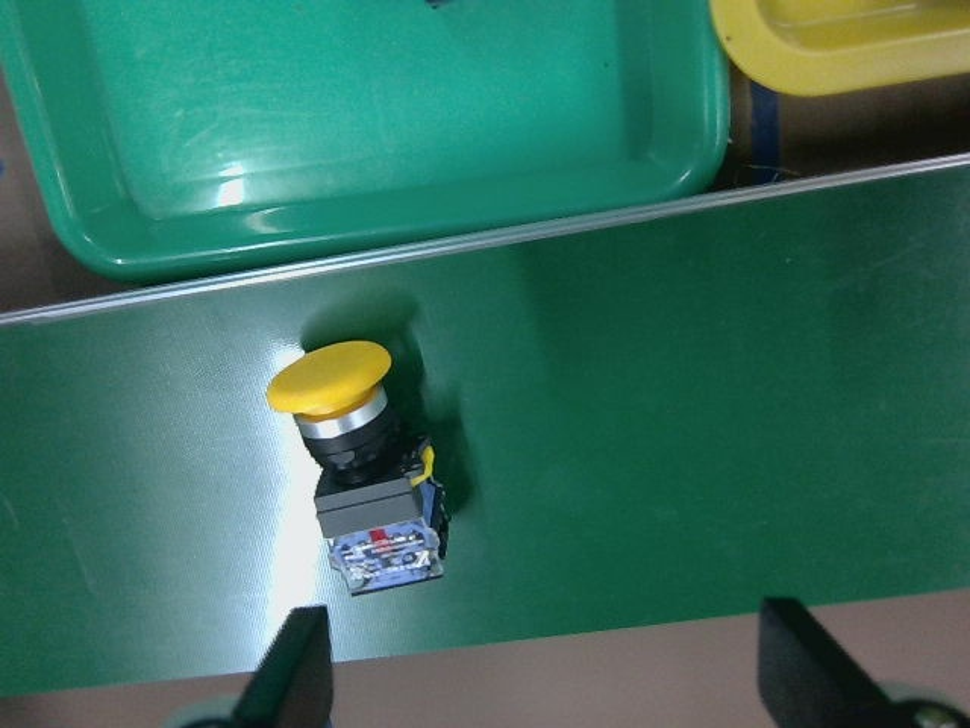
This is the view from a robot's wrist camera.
forward reach from the gripper tips to the yellow button near (331,379): 5 cm.
L/R of the yellow button near (331,379) w.r.t. gripper: Left.
